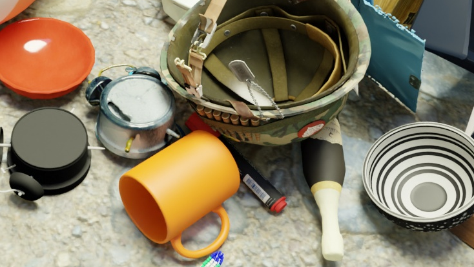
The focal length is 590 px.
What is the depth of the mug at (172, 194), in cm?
59.3
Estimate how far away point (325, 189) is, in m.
0.62
